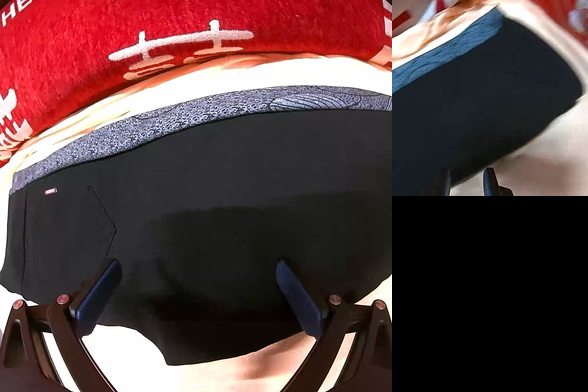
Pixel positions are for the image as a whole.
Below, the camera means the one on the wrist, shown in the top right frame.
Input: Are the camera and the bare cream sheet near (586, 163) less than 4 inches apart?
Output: no
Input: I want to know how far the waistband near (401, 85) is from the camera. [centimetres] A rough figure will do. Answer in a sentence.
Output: From where the picture was taken, the waistband near (401, 85) is about 19 centimetres away.
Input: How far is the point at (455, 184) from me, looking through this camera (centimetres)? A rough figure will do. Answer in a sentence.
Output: Along the camera's viewing axis, the point at (455, 184) is 16 centimetres out.
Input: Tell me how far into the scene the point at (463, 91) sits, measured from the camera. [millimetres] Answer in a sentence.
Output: Measured from the camera, the point at (463, 91) is 182 millimetres away.
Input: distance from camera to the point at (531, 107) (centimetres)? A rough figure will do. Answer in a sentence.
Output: From the viewpoint of this photo, the point at (531, 107) is 17 centimetres away.
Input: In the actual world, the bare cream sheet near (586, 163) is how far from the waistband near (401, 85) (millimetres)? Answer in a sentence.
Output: The estimated distance from the waistband near (401, 85) to the bare cream sheet near (586, 163) is 222 millimetres.
